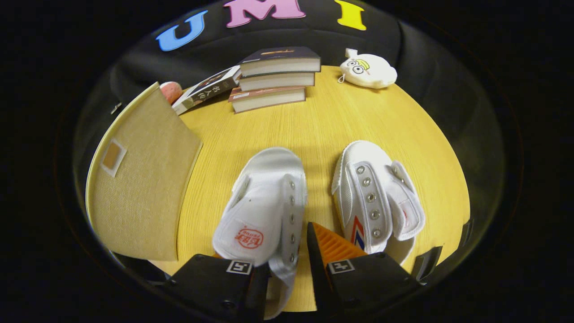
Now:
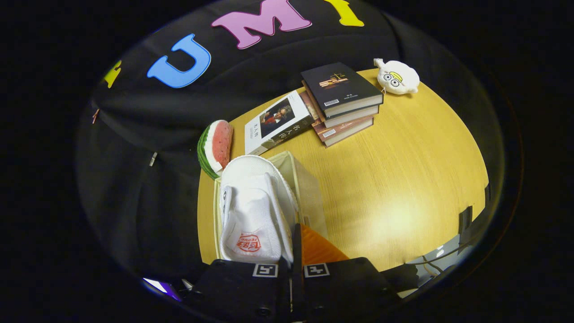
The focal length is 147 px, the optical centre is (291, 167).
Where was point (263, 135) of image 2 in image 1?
[189, 95]
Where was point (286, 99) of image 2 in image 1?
[229, 69]
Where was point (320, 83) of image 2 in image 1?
[263, 53]
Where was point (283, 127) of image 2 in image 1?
[205, 87]
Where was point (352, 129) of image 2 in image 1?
[272, 98]
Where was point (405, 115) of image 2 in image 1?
[356, 100]
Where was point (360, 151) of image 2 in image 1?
[268, 122]
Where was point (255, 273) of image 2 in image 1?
on the gripper
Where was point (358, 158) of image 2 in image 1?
[260, 129]
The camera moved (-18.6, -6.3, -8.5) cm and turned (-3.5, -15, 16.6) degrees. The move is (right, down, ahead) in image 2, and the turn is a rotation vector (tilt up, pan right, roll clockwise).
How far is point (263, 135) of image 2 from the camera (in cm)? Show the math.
Match in image 1: (189, 95)
Lens distortion: too large to triangulate
Estimated depth ≈ 46.1 cm
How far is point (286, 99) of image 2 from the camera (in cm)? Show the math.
Match in image 1: (229, 69)
Lens distortion: too large to triangulate
Estimated depth ≈ 45.5 cm
